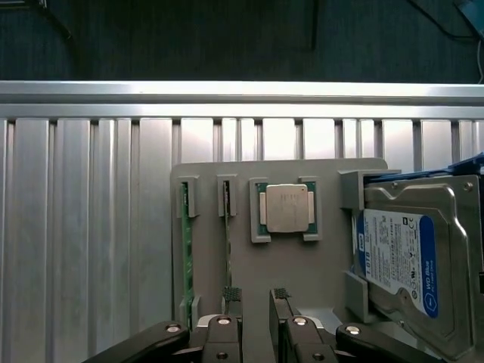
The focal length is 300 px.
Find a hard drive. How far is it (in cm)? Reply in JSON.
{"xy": [419, 241], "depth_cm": 17.8}
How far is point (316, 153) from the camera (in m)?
0.292
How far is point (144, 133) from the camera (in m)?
0.288
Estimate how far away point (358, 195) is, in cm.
24.7
